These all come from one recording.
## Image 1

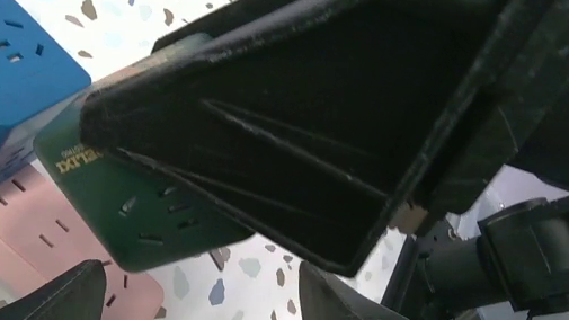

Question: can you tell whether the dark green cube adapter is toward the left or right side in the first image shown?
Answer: left

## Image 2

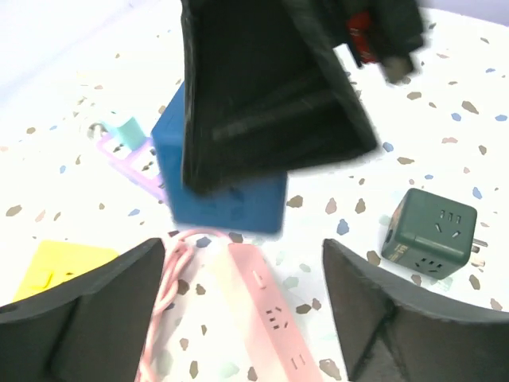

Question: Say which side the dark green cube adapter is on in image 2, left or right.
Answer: right

